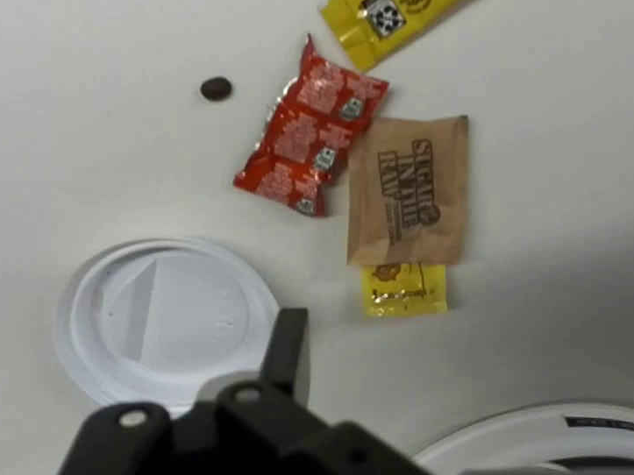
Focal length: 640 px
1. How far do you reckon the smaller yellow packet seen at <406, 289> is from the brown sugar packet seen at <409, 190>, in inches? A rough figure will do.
2 in
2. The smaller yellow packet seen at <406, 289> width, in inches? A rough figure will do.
It measures about 1 in.
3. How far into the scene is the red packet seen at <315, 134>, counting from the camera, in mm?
It's about 247 mm away.
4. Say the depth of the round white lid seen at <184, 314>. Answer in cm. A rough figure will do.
28 cm or so.
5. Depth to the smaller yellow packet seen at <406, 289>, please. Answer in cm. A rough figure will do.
28 cm, roughly.
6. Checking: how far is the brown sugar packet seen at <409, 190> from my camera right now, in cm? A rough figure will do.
About 26 cm.
